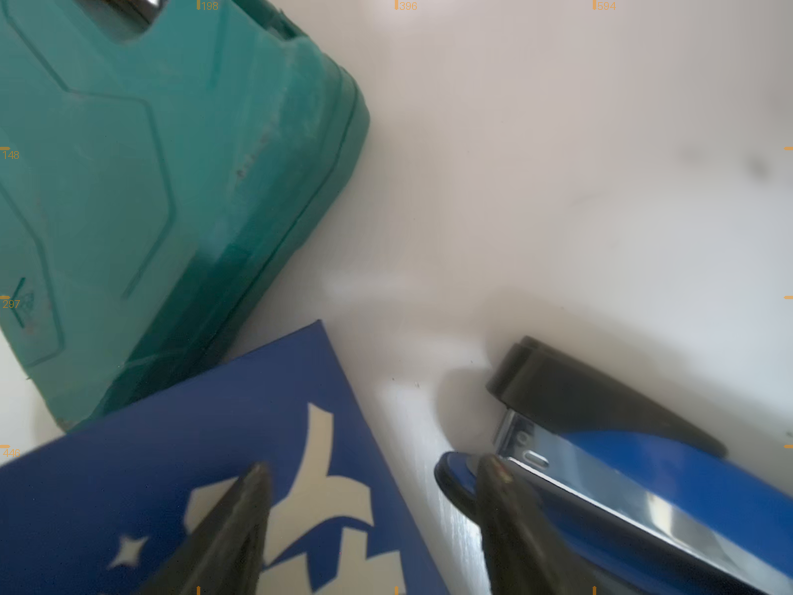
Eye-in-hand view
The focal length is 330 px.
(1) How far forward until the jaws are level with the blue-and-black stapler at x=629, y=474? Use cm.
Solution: That'd be 0.6 centimeters.
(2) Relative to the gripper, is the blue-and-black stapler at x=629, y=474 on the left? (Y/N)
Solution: N.
